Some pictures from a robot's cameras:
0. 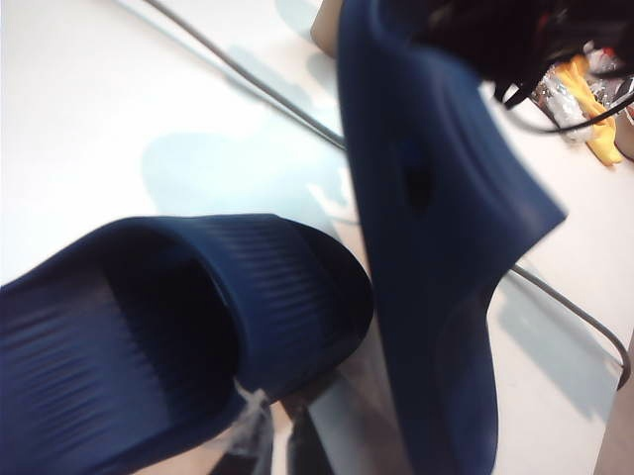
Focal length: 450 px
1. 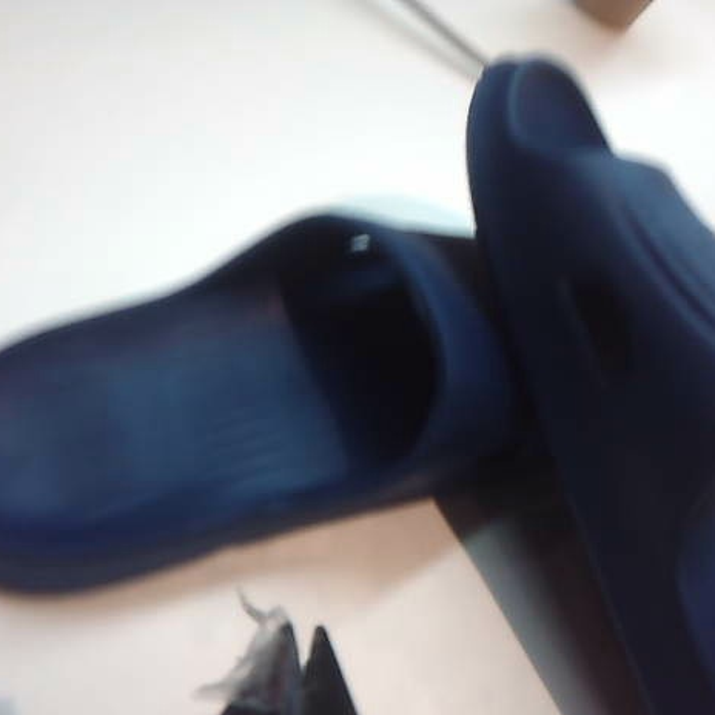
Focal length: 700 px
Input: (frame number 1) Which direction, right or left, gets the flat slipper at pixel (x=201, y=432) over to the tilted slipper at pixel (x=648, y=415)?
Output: Right.
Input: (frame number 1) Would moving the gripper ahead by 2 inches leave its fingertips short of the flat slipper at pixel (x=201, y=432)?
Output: Yes.
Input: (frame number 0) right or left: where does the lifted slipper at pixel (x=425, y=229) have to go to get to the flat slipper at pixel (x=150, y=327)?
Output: Left.
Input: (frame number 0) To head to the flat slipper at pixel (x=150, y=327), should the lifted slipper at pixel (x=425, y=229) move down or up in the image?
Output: Down.
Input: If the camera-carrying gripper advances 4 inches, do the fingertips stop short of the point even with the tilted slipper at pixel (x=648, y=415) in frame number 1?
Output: Yes.
